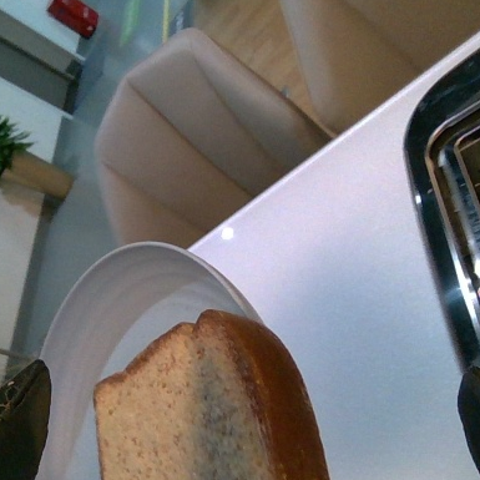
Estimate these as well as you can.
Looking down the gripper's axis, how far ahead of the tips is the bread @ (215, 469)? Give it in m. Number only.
0.019
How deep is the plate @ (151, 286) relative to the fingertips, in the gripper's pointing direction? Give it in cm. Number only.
12.4
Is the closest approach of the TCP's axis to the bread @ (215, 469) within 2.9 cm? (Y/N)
N.
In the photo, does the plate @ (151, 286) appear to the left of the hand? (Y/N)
Y.
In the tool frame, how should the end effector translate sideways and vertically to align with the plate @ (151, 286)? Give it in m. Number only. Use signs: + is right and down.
(-0.037, 0.054)
